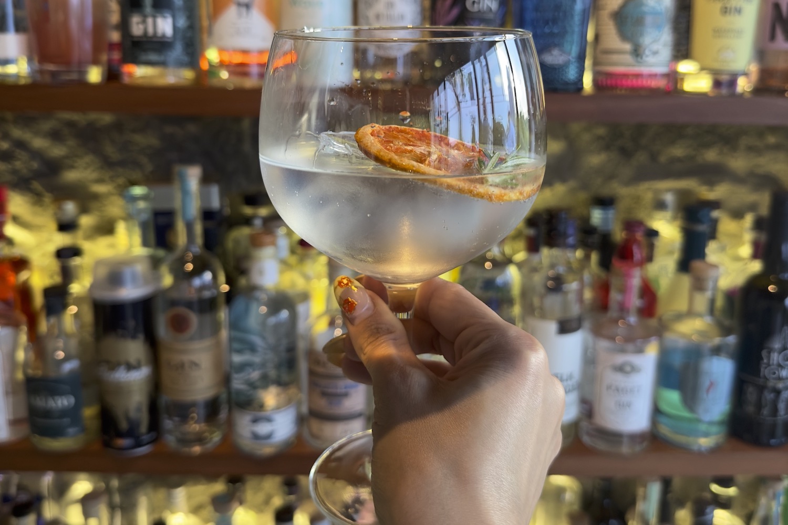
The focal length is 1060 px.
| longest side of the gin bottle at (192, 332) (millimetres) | 300 |
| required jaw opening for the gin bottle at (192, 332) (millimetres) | 69 |
